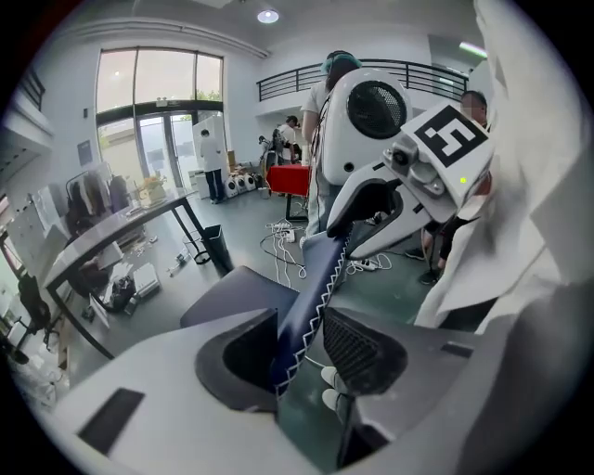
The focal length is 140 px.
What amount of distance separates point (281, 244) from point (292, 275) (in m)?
0.468

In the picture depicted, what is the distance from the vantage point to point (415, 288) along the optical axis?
39.74 inches

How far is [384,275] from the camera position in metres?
1.166

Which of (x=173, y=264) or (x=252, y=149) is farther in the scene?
(x=252, y=149)

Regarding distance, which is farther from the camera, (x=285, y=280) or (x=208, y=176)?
(x=208, y=176)

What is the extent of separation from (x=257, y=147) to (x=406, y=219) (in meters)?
5.726

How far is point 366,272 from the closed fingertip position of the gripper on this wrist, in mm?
1275

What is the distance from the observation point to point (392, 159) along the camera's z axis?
12.5 centimetres

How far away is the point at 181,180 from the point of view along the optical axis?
3.069 meters

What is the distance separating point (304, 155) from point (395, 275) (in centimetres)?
163.6

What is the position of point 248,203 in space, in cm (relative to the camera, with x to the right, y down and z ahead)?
(-102.7, -70.4, 271.6)

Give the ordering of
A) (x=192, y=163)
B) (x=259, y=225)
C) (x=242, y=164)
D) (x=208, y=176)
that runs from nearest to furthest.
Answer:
(x=259, y=225)
(x=208, y=176)
(x=192, y=163)
(x=242, y=164)

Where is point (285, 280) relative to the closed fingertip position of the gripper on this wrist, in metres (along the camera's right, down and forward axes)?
(-0.119, 0.303, 1.029)

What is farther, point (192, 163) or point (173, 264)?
point (192, 163)

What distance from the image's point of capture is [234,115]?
333.0 centimetres

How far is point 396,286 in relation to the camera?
41.62 inches

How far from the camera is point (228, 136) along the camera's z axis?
3555 millimetres

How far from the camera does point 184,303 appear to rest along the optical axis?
88.4cm

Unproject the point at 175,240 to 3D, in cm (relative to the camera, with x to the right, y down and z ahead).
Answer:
(-174.5, 3.8, 161.6)

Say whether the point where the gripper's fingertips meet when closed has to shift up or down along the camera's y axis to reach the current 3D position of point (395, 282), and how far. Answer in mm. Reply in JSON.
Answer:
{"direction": "down", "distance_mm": 350}

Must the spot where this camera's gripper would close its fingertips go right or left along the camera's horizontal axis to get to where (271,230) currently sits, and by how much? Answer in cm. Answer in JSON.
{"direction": "left", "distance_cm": 36.6}

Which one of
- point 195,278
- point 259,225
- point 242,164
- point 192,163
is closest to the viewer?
point 195,278

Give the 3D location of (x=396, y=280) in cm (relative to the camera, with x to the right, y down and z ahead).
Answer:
(89.8, 39.1, 110.3)

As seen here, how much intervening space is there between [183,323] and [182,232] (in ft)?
6.527

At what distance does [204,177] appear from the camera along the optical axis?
2.888 metres

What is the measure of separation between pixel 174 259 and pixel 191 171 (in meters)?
2.792

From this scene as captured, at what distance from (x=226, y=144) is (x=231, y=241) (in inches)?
158.14
